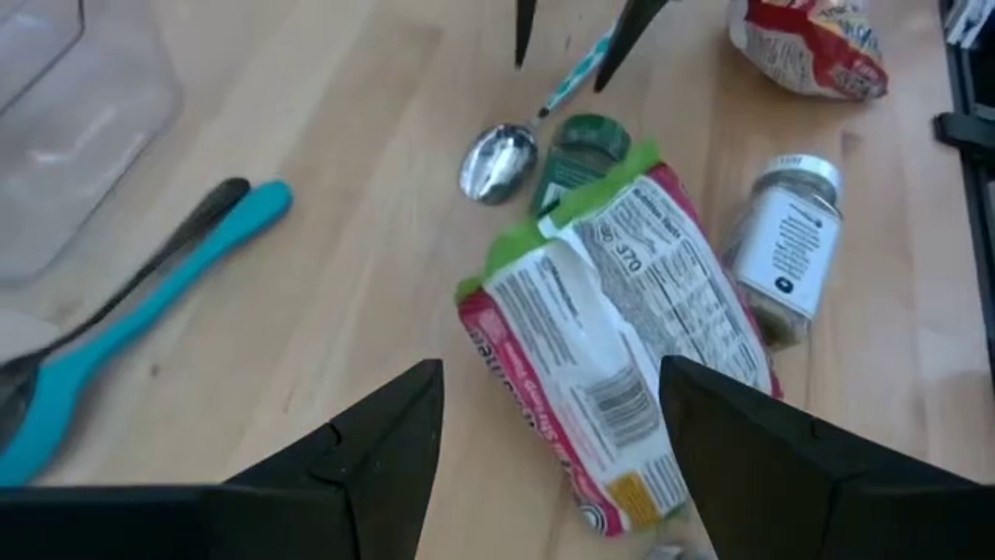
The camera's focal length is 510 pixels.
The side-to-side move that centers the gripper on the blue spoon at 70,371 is 7.5 inches left.
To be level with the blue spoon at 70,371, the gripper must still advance 3.3 inches.
